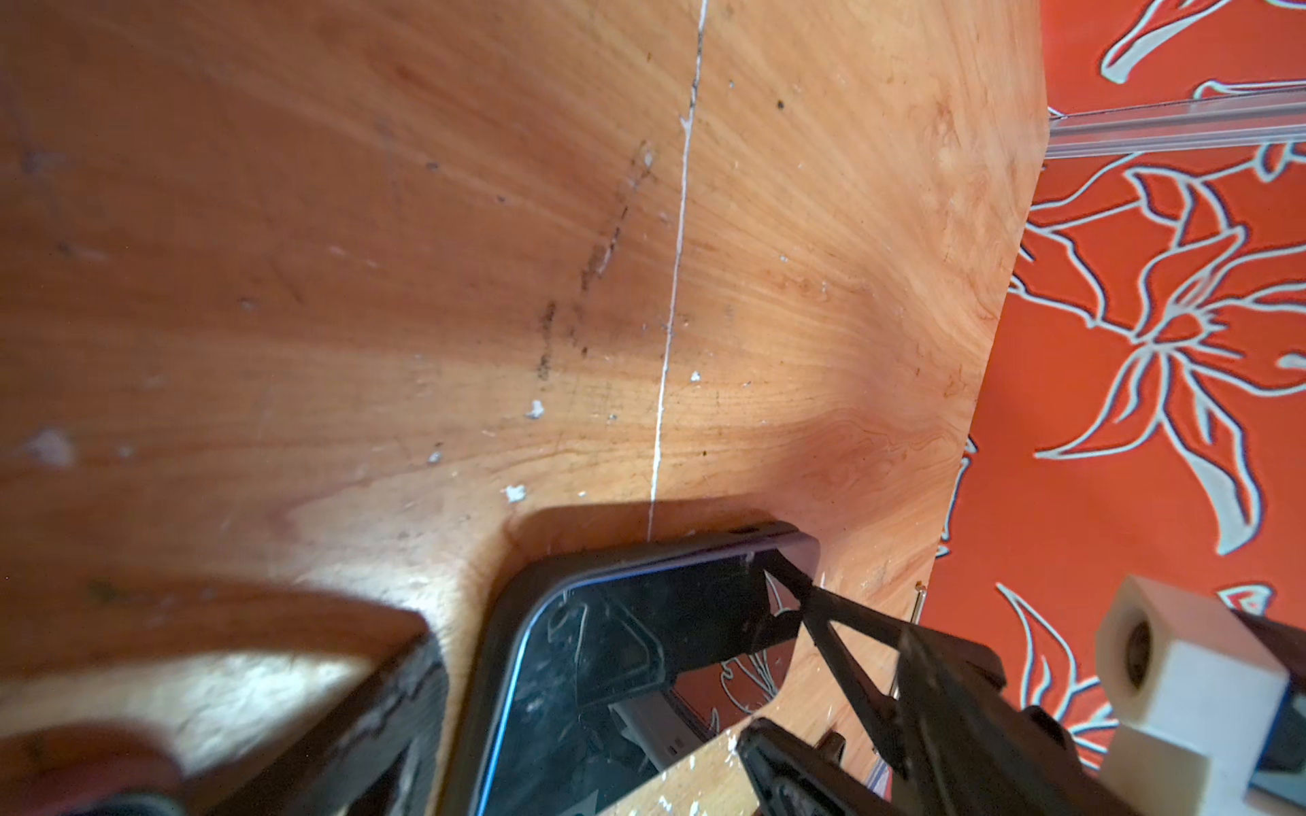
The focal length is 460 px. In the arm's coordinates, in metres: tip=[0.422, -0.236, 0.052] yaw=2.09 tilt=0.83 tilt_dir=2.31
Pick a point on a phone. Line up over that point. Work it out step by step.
Phone: pixel (637, 644)
Spot straight below the gripper: (585, 598)
Gap right in the image: about 0.016 m
Gap up in the image: about -0.024 m
Image right, in the arm's axes = (cos(yaw), sin(yaw)) = (cos(2.09), sin(2.09)) = (-0.496, 0.868)
Image up, in the arm's axes = (-sin(yaw), cos(yaw)) = (-0.868, -0.496)
Move = gap right * image right + gap up * image up = 0.016 * (-0.496, 0.868) + (-0.024) * (-0.868, -0.496) = (0.013, 0.026) m
Target = tip + move = (0.422, -0.236) + (0.013, 0.026) = (0.435, -0.210) m
Length of the move = sqrt(0.013^2 + 0.026^2) = 0.029 m
Lined up before the move (within 0.02 m)? 0.029 >= 0.02, so no
